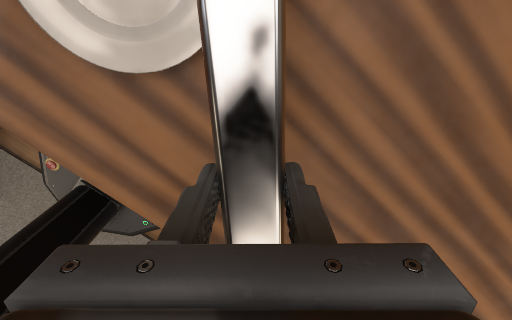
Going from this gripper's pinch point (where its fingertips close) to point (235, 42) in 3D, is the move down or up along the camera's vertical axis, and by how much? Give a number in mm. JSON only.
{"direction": "up", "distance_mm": 64}

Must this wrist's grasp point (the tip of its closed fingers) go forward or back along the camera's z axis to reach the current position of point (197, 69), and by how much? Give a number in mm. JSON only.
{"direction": "forward", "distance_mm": 113}

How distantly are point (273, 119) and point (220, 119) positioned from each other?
27 millimetres

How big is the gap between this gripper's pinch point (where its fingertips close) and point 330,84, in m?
0.173

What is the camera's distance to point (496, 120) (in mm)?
294

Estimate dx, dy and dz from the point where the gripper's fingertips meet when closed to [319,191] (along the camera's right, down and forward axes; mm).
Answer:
(87, 32, 175)

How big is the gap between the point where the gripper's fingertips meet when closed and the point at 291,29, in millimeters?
177

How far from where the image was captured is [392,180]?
1.081 ft

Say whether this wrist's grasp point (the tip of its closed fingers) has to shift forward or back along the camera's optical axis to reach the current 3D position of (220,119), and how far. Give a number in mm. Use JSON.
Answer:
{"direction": "back", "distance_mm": 34}

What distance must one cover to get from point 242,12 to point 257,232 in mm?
121

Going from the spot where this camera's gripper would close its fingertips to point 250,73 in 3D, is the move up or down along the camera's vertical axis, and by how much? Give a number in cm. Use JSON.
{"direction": "up", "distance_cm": 5.2}

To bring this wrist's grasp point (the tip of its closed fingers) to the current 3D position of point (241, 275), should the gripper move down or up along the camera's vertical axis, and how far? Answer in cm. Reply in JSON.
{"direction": "down", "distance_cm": 1.9}

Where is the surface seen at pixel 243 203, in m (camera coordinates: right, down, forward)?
(-0.007, 0.026, 0.151)

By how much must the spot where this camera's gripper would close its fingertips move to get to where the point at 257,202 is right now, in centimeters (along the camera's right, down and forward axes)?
(0.3, 1.5, -1.3)

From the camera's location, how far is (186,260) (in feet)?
0.230

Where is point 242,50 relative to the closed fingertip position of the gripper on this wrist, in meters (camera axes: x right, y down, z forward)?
(-0.004, -0.061, -0.047)

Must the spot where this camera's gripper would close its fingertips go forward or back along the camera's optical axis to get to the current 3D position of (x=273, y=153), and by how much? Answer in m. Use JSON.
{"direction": "back", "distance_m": 0.026}

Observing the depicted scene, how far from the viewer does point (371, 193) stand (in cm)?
33.8

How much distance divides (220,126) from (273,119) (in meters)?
0.028

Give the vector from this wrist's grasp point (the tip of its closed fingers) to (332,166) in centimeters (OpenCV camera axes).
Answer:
(10.0, -0.2, 15.9)
